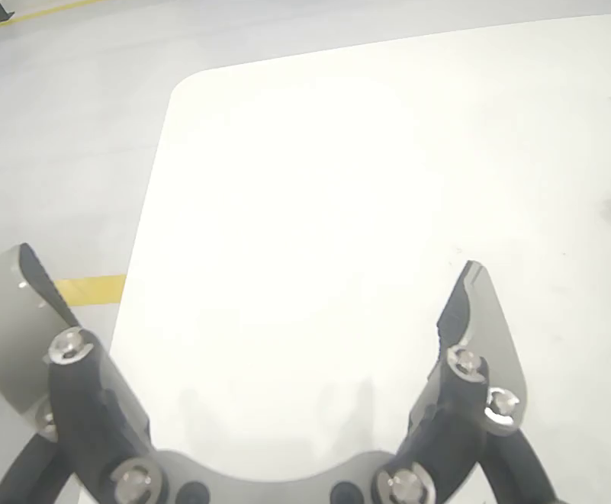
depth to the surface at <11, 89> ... 2.052 m
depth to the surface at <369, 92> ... 0.456 m
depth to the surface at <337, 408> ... 0.264 m
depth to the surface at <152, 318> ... 0.322 m
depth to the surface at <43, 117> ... 1.825 m
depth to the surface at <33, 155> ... 1.661 m
